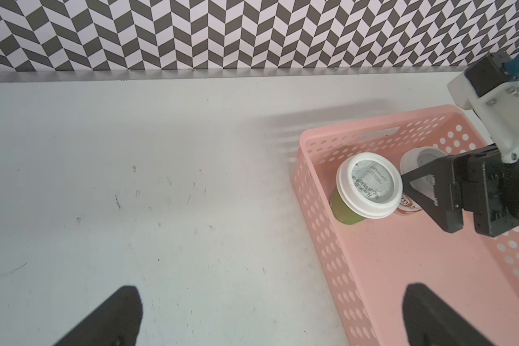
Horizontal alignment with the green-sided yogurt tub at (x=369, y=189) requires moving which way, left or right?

right

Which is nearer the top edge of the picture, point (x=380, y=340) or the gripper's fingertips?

The gripper's fingertips are nearer the top of the picture than point (x=380, y=340).

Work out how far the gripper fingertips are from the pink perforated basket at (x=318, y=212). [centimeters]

22.2 cm in a straight line.

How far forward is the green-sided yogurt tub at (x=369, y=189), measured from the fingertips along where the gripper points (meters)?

The green-sided yogurt tub at (x=369, y=189) is 0.186 m ahead.

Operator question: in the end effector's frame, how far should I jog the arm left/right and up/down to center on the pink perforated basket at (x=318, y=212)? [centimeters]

To line the gripper up with the pink perforated basket at (x=318, y=212) in its own frame, it should move 6.9 cm to the right and 12.2 cm down.

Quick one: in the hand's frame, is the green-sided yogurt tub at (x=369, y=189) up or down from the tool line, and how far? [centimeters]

For the arm to point straight at the green-sided yogurt tub at (x=369, y=189), its up/down shift in the gripper's frame is 10.3 cm down.

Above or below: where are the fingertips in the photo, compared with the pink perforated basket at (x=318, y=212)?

In the photo, the fingertips are below the pink perforated basket at (x=318, y=212).

